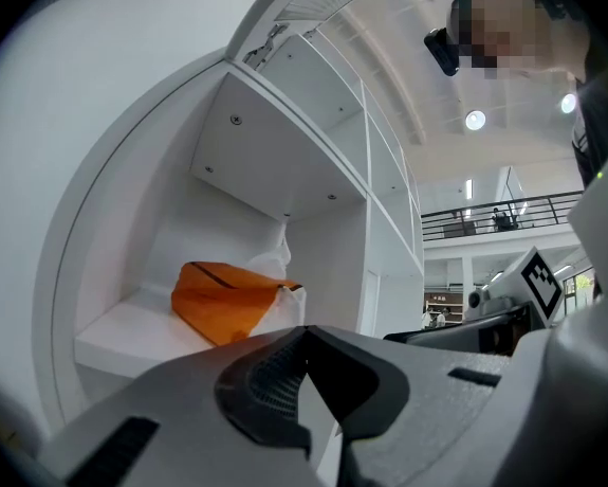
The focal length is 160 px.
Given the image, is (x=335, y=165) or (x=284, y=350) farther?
(x=335, y=165)

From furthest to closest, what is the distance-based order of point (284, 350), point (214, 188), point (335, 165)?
1. point (214, 188)
2. point (335, 165)
3. point (284, 350)

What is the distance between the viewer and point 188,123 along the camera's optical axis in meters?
0.111

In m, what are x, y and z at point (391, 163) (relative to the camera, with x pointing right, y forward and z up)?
(0.328, 0.522, 0.301)

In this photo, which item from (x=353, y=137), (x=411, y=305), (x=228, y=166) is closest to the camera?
(x=228, y=166)

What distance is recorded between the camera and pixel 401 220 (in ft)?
1.942

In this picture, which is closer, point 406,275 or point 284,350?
point 284,350

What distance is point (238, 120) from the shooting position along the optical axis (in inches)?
6.14

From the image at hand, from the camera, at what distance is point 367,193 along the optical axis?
263mm

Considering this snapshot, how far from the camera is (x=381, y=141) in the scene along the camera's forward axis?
17.79 inches

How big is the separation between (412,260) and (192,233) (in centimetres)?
67.4

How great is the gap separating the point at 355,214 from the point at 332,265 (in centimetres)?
9.6

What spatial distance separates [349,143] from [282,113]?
0.271 m

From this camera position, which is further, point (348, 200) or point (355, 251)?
point (348, 200)

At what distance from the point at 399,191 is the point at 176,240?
80.0cm

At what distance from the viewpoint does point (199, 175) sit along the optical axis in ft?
0.870

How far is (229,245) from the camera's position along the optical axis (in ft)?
1.074

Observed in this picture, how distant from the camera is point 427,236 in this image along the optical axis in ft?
11.818

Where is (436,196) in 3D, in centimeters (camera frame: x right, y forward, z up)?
(343.4, 339.2, 125.0)

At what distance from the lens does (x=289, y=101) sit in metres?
0.149

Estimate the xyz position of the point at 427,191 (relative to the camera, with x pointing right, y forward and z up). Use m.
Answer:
(3.260, 3.512, 1.405)

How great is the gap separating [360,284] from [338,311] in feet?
0.169

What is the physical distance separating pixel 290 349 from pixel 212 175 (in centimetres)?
31.1
